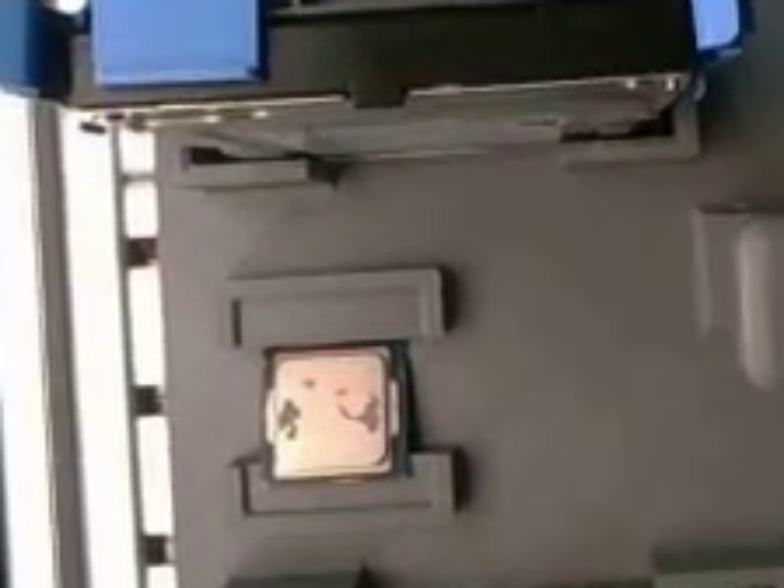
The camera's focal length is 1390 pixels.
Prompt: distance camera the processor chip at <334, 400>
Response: ~35.8 centimetres.

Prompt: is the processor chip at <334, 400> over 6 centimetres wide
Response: No.

